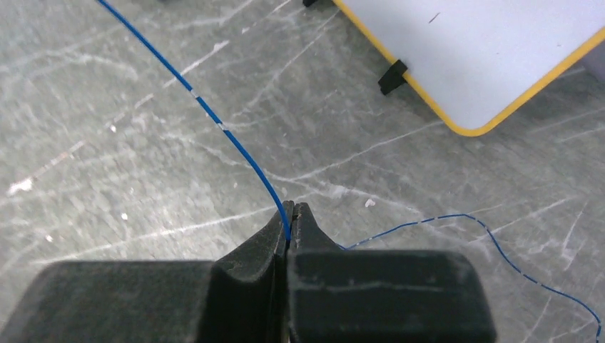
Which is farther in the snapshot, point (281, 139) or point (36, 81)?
point (36, 81)

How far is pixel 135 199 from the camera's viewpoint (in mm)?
346

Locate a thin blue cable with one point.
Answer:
[214,118]

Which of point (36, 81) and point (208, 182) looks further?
point (36, 81)

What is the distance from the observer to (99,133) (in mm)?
376

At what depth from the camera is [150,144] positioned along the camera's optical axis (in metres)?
0.36

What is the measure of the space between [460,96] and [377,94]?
8.8cm

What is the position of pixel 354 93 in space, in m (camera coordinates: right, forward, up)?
(0.050, 0.338, 0.083)

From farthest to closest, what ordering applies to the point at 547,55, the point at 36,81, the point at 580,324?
the point at 36,81, the point at 580,324, the point at 547,55

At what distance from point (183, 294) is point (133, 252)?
1.163 ft

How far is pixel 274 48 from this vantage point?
36.9cm

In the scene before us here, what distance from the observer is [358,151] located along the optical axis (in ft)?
1.05

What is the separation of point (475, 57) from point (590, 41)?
71 mm

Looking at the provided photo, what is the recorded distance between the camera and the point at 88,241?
342 mm

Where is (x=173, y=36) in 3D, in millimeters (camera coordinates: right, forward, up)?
(-175, 398, 172)

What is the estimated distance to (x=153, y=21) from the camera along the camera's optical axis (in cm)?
41.0

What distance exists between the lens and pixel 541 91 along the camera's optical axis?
30.7 cm

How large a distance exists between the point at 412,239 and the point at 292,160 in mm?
143
